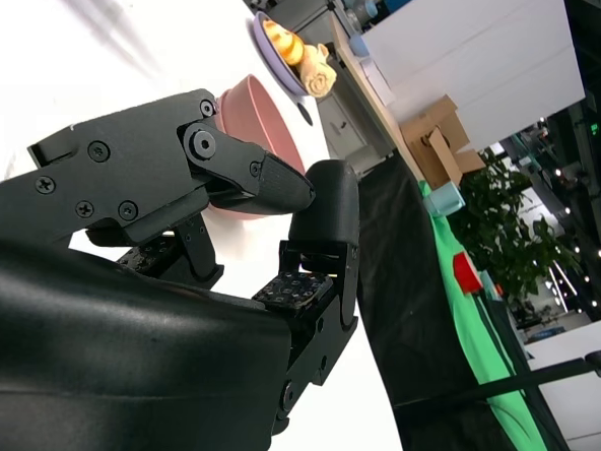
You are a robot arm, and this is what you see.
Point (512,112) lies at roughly 2.36 metres from the camera.
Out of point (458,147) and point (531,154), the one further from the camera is point (531,154).
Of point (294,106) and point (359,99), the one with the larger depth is point (359,99).
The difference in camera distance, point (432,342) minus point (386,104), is -1.24 metres.
